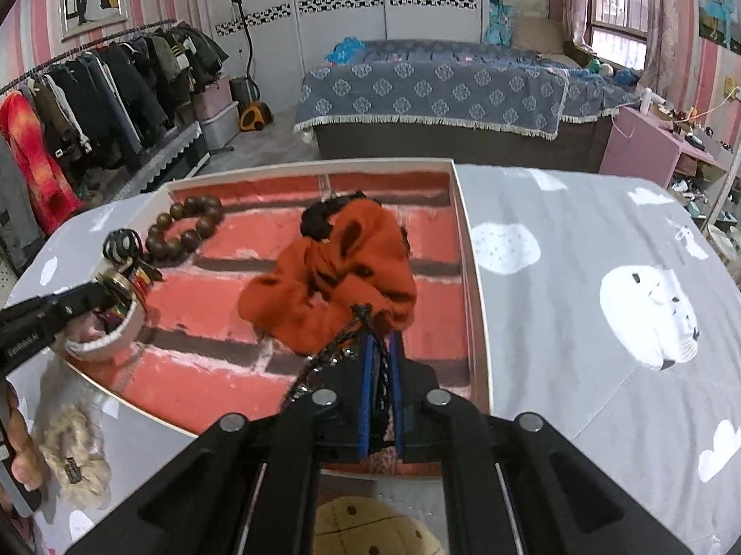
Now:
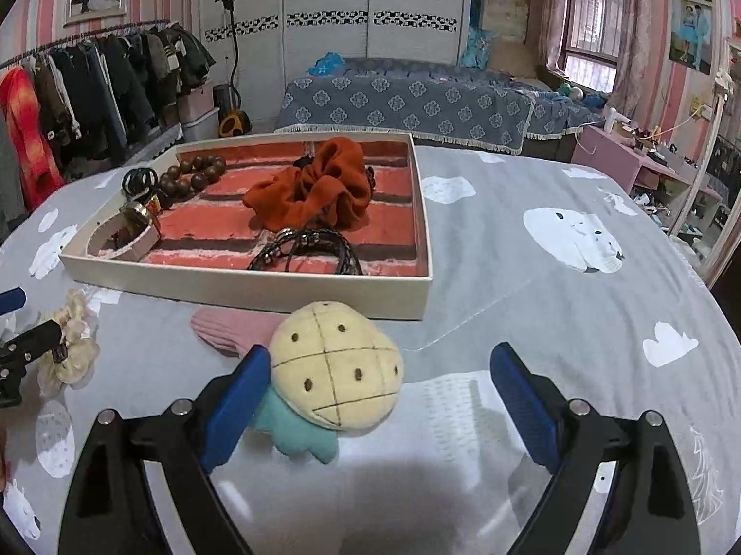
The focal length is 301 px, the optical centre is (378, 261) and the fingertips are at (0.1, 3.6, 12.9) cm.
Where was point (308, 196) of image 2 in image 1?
[329, 302]
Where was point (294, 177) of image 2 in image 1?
[304, 262]
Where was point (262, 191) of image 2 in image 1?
[263, 295]
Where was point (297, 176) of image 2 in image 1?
[308, 260]
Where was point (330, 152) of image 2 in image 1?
[351, 233]
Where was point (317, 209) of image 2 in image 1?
[343, 326]
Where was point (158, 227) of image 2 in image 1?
[147, 310]
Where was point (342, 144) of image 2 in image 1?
[368, 221]
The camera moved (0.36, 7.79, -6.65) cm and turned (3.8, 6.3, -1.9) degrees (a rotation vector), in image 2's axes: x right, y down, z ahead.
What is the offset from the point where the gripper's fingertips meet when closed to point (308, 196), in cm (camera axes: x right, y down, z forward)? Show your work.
Same point in image 1: (329, 302)
Lens distortion: small
Without the rotation = (329, 302) rotated by (-3.8, -6.3, 1.9) degrees = (292, 322)
Disparity in y = 322 - 196 = 126 px
Pixels from centre = 322 - 261 = 61 px
Depth = (focal length · move down - pixels from centre · move ahead) / disparity = (301 · 7.79 - 61 · (-6.65)) / 126 = (2344.79 - (-405.65)) / 126 = 2750.44 / 126 = 21.8 cm
Right of the camera ≈ -5.3 cm
Down from the camera ≈ -4.9 cm
From the fingertips = (right, down, depth) - fingertips = (-5.3, -4.9, 21.8) - (0.1, 3.6, 12.9) = (-5.4, -8.5, 8.9) cm
Between the fingers? no
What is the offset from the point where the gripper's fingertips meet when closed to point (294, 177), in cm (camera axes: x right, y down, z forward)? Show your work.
Same point in image 1: (304, 262)
Lens distortion: small
Without the rotation = (304, 262) rotated by (-3.8, -6.3, 1.9) degrees = (267, 279)
Disparity in y = 279 - 177 = 102 px
Pixels from centre = 279 - 261 = 18 px
Depth = (focal length · move down - pixels from centre · move ahead) / disparity = (301 · 7.79 - 18 · (-6.65)) / 102 = (2344.79 - (-119.7)) / 102 = 2464.49 / 102 = 24.2 cm
Right of the camera ≈ -7.1 cm
Down from the camera ≈ -7.1 cm
From the fingertips = (right, down, depth) - fingertips = (-7.1, -7.1, 24.2) - (0.1, 3.6, 12.9) = (-7.2, -10.7, 11.3) cm
Between the fingers? no
